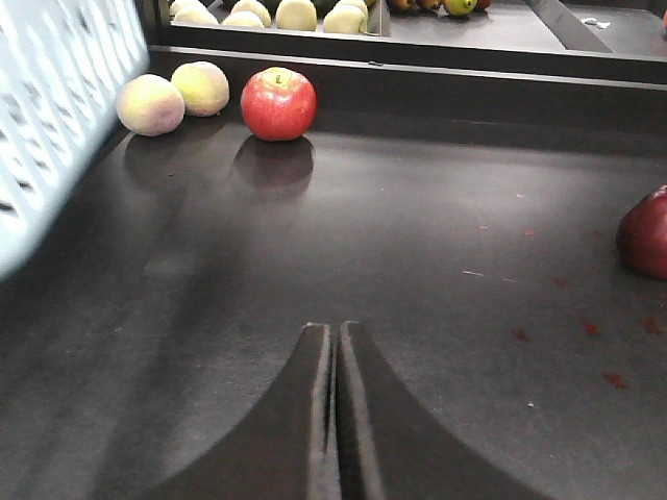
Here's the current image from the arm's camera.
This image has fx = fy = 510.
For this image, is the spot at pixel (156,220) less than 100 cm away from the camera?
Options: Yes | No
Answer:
Yes
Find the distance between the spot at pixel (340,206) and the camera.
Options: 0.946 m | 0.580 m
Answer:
0.580 m
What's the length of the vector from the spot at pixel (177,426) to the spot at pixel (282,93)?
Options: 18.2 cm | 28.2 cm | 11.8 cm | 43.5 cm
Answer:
43.5 cm
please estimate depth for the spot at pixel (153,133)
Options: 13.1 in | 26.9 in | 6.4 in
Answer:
26.9 in
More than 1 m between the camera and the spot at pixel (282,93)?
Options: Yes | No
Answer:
No
